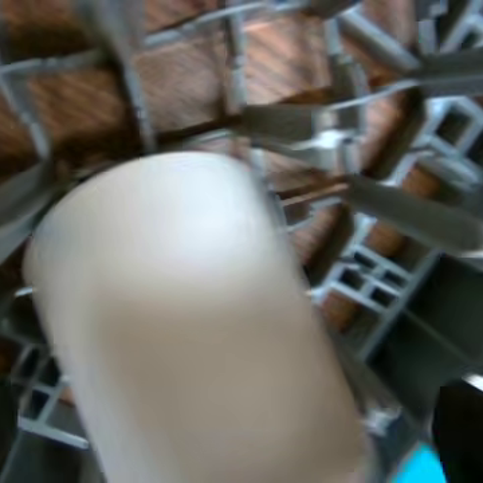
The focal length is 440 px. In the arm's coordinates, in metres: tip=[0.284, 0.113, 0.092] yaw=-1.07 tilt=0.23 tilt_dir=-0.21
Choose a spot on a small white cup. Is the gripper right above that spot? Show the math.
Small white cup: pixel (185, 322)
Going straight down, the gripper lands at: (222, 397)
Error right in the picture ≈ -0.008 m
Error up in the picture ≈ 0.017 m
Picture right, in the arm's axes = (cos(yaw), sin(yaw)) = (cos(-1.07), sin(-1.07)) = (0.480, -0.877)
Picture up, in the arm's axes = (-sin(yaw), cos(yaw)) = (0.877, 0.480)
Move = error right × picture right + error up × picture up = -0.008 × (0.480, -0.877) + 0.017 × (0.877, 0.480) = (0.011, 0.015) m
Target = tip + move = (0.284, 0.113) + (0.011, 0.015) = (0.295, 0.128) m
Length of the move = √(0.011² + 0.015²) = 0.019 m
Lined up (within 0.02 m)? 0.019 < 0.02, so yes
